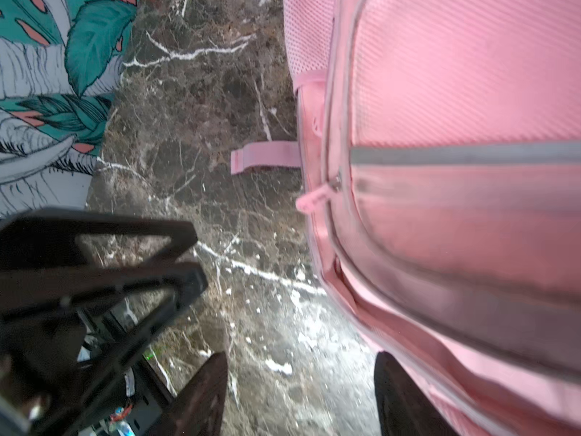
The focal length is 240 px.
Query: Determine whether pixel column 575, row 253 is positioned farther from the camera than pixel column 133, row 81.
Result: nope
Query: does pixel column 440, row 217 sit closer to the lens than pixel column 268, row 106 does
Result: yep
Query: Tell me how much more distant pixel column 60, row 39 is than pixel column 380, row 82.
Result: 29.4 cm
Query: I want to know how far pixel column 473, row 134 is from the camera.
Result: 9.7 cm
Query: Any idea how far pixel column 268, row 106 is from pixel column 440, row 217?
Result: 22.4 cm
